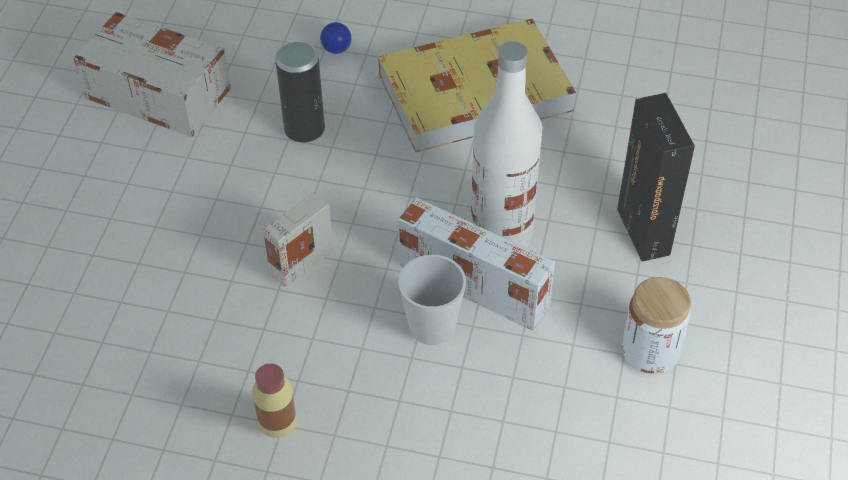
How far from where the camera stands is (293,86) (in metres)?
1.645

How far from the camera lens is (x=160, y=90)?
5.544 ft

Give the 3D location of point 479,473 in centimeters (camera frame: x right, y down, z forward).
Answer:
(5.9, 24.9, 142.9)

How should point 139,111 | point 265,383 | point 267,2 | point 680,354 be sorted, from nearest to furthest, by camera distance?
1. point 265,383
2. point 680,354
3. point 139,111
4. point 267,2

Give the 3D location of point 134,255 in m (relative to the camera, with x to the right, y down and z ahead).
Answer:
(-0.349, 0.019, 1.616)

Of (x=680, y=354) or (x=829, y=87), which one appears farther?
(x=829, y=87)

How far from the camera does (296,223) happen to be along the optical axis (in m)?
1.532

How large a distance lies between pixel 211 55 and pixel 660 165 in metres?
0.611

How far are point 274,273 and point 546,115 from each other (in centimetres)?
42.8

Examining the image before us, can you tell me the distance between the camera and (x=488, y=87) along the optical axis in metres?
1.742

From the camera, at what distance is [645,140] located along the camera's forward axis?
1.500 metres

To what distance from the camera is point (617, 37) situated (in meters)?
1.849

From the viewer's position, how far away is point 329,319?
1.555m

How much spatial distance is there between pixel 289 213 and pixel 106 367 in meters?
0.270

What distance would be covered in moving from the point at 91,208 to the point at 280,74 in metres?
0.289

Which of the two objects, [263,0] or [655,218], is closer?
[655,218]

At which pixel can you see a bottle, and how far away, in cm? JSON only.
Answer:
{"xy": [507, 153], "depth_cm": 146.7}

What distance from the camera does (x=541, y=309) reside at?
153.3cm
